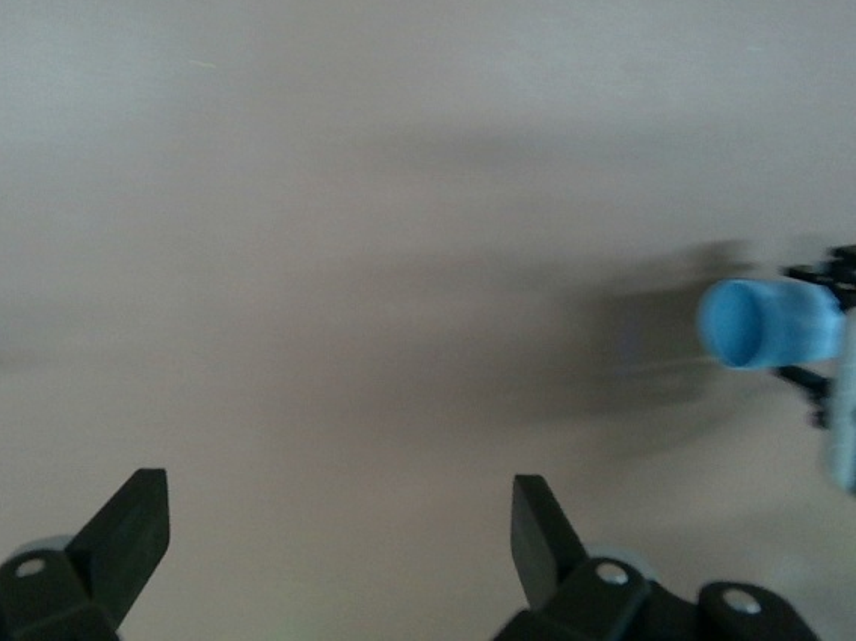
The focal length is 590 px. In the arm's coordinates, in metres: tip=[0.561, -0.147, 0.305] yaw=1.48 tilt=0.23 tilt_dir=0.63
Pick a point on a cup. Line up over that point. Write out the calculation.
Cup: pixel (766, 322)
Spot straight below the gripper: (304, 268)
Gap right in the picture ~ 0.339 m
Gap up in the picture ~ -0.041 m
Picture right, in the arm's axes = (cos(yaw), sin(yaw)) = (cos(1.48), sin(1.48)) = (0.091, 0.996)
Picture up, in the arm's axes = (-sin(yaw), cos(yaw)) = (-0.996, 0.091)
Move = gap right * picture right + gap up * picture up = 0.339 * (0.091, 0.996) + (-0.041) * (-0.996, 0.091) = (0.072, 0.334) m
Goal = tip + move = (0.561, -0.147) + (0.072, 0.334) = (0.633, 0.187) m
Distance to move = sqrt(0.072**2 + 0.334**2) = 0.342 m
Already lined up (within 0.02 m)? 0.342 >= 0.02, so no
